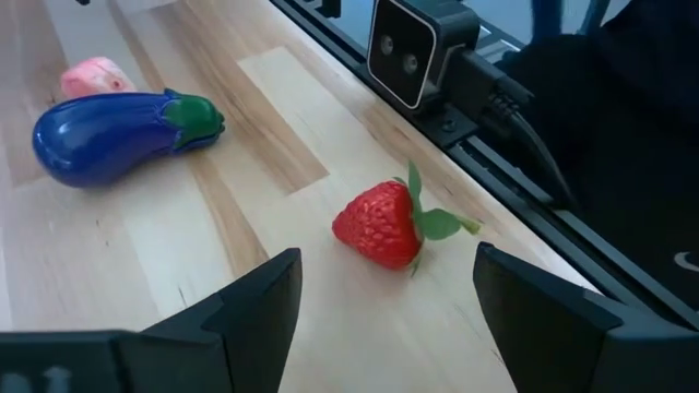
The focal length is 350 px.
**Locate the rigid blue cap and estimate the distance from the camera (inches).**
No rigid blue cap in this image

